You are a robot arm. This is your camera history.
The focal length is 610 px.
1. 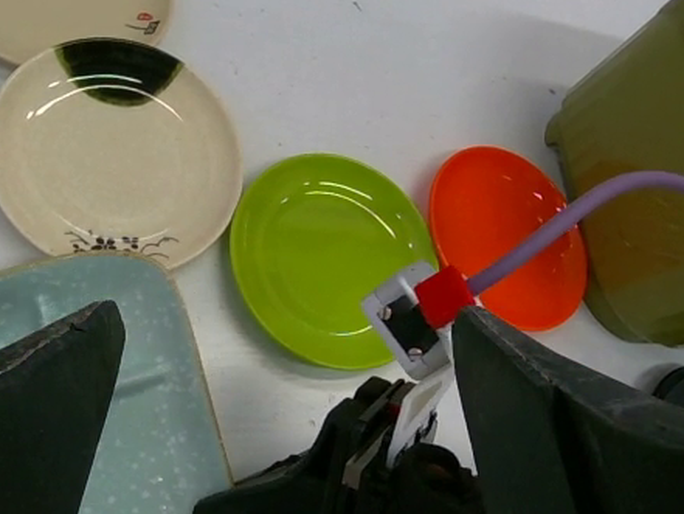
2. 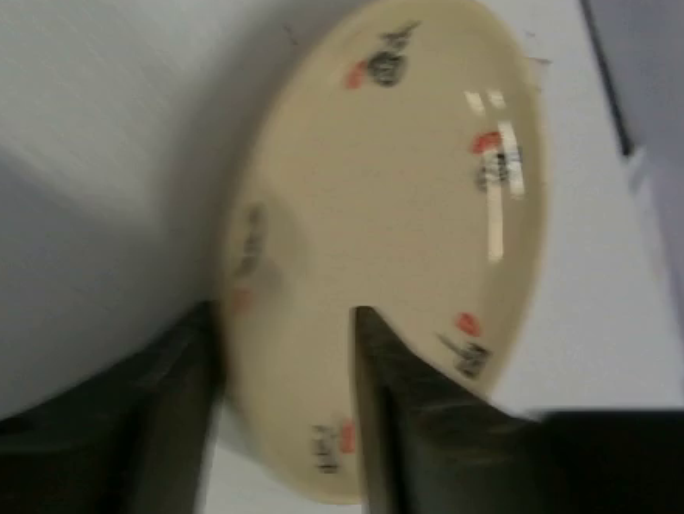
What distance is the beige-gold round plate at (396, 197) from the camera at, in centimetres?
19.1
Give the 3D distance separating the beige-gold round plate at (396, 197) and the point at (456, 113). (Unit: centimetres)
3.7
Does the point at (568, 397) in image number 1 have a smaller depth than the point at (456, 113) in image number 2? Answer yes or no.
yes
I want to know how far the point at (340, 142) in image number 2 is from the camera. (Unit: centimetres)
16.7
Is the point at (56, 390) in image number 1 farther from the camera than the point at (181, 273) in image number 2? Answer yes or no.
no
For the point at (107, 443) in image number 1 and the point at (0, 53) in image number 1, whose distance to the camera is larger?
point at (0, 53) in image number 1
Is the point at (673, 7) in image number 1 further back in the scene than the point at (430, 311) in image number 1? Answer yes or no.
yes
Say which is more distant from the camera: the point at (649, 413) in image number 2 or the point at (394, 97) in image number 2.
point at (394, 97) in image number 2
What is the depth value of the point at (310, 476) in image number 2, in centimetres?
17.4
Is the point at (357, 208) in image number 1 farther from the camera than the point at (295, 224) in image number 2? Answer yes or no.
yes
